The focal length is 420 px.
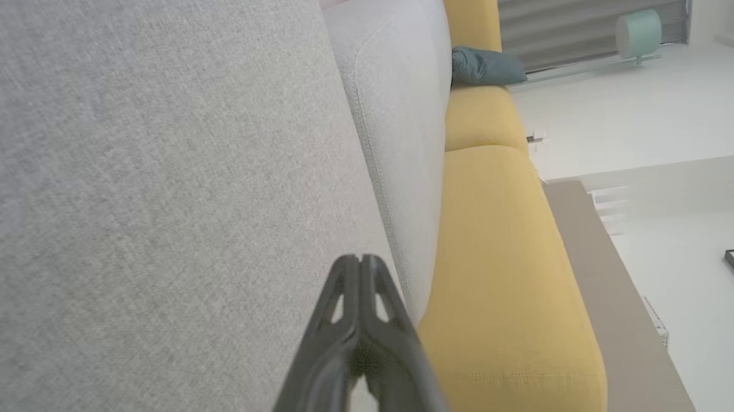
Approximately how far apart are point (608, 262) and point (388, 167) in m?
1.080

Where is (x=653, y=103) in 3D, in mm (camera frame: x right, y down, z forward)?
(1655, -597, 2472)

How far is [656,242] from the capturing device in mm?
1822

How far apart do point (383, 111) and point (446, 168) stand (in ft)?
3.213

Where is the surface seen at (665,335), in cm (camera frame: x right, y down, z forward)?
(100.0, 43.5, 138.4)

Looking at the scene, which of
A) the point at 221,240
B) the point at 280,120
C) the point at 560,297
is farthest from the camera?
the point at 560,297

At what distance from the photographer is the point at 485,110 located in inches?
79.77

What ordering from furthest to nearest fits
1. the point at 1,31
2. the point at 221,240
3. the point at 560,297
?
the point at 560,297 → the point at 221,240 → the point at 1,31

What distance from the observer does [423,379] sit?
0.067 meters

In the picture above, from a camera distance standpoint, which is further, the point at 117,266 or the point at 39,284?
the point at 117,266

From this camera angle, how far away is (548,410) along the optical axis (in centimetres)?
76.6

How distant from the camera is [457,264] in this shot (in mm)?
1064

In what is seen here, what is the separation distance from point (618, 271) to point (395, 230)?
1.004 meters

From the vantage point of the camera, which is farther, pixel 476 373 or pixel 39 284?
pixel 476 373

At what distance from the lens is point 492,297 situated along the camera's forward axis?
93.0 centimetres

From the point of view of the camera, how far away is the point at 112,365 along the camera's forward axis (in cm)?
13.1

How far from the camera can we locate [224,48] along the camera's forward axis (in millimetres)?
213

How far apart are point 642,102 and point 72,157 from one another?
9.840 feet

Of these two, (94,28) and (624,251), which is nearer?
(94,28)

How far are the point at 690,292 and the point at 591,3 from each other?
2.589m

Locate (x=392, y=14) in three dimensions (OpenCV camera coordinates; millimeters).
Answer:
(55, -419, 944)

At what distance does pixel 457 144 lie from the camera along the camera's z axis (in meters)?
1.810

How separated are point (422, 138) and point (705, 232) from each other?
164.7 cm
